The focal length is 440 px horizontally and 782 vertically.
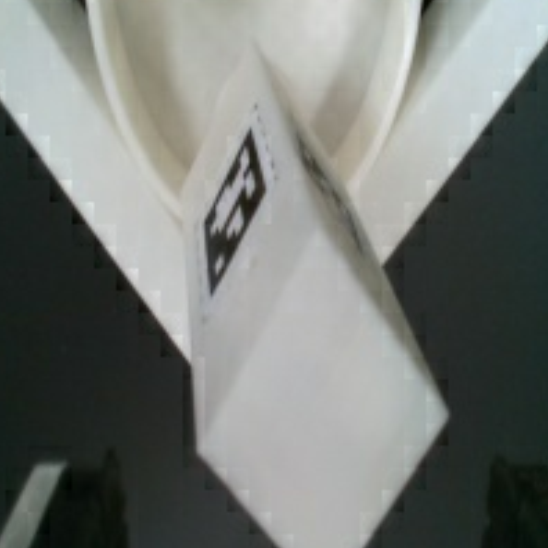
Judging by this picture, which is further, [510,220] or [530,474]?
[510,220]

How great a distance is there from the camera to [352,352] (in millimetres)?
85

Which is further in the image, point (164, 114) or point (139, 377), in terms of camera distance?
point (139, 377)

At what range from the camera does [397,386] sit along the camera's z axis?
0.088 metres

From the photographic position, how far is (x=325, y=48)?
16.3 centimetres

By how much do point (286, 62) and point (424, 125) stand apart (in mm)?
52

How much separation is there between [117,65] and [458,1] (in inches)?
4.66

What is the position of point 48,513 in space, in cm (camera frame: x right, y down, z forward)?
(-3.7, 2.2, 7.2)

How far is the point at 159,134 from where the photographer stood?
156 millimetres

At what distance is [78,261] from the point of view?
0.595 feet

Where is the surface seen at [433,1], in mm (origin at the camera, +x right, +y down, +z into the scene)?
(60, -58, 166)

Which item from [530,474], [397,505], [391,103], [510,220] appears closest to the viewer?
[530,474]

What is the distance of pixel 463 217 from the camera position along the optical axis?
191 millimetres

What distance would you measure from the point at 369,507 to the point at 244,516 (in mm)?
143

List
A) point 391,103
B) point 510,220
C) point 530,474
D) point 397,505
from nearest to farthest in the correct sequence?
point 530,474 → point 391,103 → point 510,220 → point 397,505

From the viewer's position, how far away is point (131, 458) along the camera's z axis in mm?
210

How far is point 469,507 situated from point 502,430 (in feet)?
0.103

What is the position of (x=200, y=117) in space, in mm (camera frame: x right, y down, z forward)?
(-28, -33, 165)

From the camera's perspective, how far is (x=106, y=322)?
0.190m

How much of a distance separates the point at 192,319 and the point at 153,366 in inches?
3.89

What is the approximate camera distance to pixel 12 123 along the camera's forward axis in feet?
0.539

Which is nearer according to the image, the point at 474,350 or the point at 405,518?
the point at 474,350

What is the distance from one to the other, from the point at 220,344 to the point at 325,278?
2.6 cm
